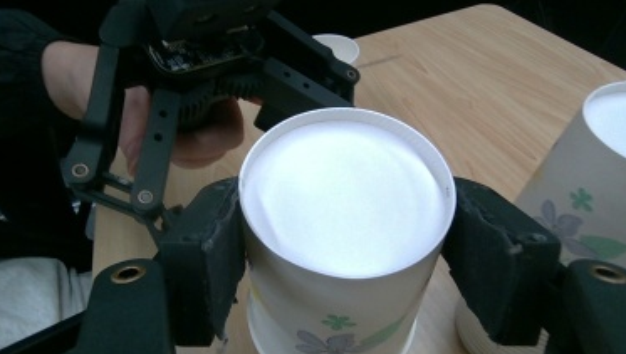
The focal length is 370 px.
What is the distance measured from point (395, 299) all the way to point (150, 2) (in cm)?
12.6

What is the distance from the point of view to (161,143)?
0.441 feet

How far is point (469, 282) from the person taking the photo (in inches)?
3.25

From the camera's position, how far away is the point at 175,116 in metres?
0.143

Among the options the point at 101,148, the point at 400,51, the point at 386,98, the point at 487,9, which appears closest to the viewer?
the point at 101,148

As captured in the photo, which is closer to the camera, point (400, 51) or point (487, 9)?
point (400, 51)

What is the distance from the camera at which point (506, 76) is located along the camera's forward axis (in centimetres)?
43.9

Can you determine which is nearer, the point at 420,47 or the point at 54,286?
the point at 54,286

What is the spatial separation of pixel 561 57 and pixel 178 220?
0.533m

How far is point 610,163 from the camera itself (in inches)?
4.59

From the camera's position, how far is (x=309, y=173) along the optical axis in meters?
0.092

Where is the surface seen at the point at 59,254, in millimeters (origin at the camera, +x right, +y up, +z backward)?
(-229, -70, -326)

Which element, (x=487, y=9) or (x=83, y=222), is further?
(x=487, y=9)

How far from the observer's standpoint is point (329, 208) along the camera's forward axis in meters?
0.086

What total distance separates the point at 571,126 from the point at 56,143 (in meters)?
0.422

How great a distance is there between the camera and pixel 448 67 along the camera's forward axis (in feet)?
1.521

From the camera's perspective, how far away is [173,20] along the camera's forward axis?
124mm

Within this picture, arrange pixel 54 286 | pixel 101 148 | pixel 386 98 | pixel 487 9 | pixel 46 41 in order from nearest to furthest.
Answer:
1. pixel 101 148
2. pixel 46 41
3. pixel 54 286
4. pixel 386 98
5. pixel 487 9

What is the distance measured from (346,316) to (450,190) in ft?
0.124

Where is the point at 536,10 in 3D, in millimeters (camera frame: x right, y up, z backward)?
(809, 602, -1323)

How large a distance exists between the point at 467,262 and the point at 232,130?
153 mm

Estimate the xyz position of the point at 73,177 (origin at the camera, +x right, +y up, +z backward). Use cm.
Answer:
(-8.0, 0.0, -12.2)

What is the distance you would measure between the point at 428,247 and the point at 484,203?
0.66 inches
